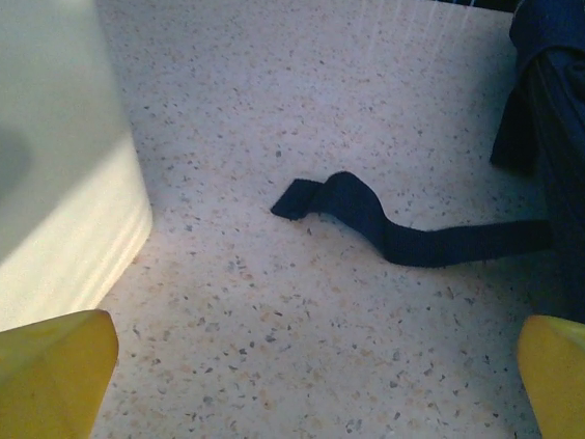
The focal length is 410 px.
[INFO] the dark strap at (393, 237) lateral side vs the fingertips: right
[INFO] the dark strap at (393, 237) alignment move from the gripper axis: right: 0.040m, then down: 0.044m
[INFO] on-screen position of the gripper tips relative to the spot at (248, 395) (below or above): above
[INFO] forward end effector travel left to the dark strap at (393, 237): 0.108m
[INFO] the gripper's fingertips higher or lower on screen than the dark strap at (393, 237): lower
